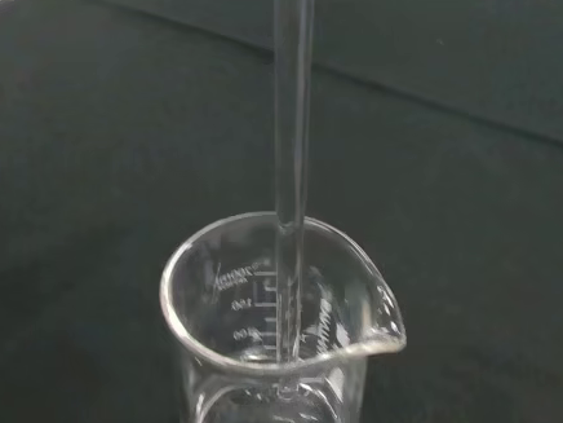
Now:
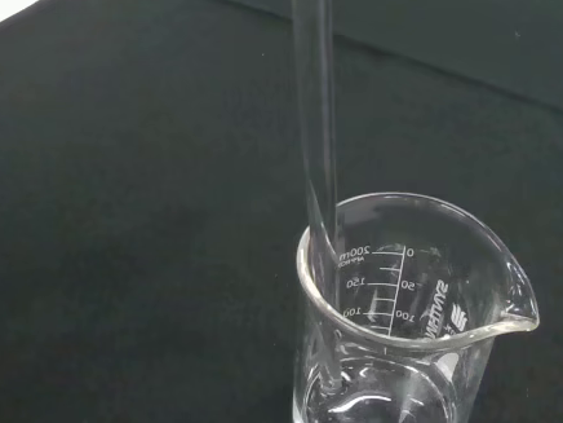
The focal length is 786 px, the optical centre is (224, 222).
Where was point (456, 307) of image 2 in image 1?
[339, 326]
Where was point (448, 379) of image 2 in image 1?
[339, 397]
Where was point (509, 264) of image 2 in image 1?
[377, 284]
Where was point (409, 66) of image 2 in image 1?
[331, 78]
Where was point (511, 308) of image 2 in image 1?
[379, 328]
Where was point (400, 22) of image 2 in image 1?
[325, 34]
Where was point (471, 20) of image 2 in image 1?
[396, 29]
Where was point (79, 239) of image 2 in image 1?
out of view
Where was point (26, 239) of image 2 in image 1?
out of view
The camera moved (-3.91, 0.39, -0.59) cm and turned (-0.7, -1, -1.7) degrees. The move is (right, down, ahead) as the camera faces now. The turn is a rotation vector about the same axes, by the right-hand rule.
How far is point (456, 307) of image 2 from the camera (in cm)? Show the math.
In image 1: (339, 326)
Lens distortion: small
Corrected for the turn = (339, 326) rotated by (0.7, 1, 1.7) degrees = (350, 320)
Shift in x = 350 - 456 = -106 px
Pixels from centre = 350 - 224 = 126 px
Depth = (focal length * move right - pixels from centre * move ahead) / shift = (786 * (-3.91) - 126 * (-0.59)) / (-106) = (-3073.26 - (-74.34)) / (-106) = -2998.92 / (-106) = 28.3 cm
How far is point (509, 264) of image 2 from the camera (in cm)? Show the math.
In image 1: (377, 284)
Lens distortion: small
Corrected for the turn = (377, 284) rotated by (0.7, 1, 1.7) degrees = (389, 279)
Shift in x = 389 - 509 = -120 px
Pixels from centre = 389 - 224 = 165 px
Depth = (focal length * move right - pixels from centre * move ahead) / shift = (786 * (-3.91) - 165 * (-0.59)) / (-120) = (-3073.26 - (-97.35)) / (-120) = -2975.91 / (-120) = 24.8 cm
